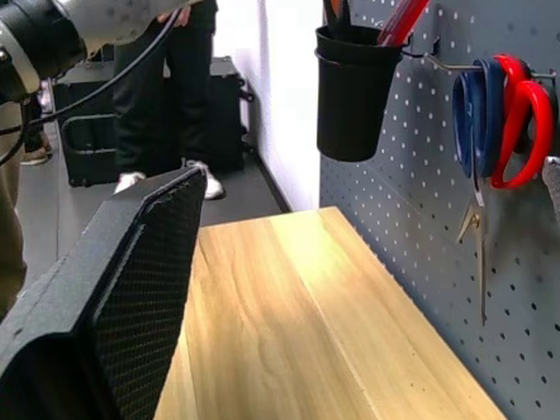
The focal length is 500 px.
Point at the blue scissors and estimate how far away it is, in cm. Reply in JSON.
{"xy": [479, 98], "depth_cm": 32.6}
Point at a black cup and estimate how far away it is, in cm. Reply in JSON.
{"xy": [357, 111], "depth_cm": 44.3}
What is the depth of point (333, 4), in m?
0.449
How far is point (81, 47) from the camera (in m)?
0.367
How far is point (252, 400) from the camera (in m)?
0.421
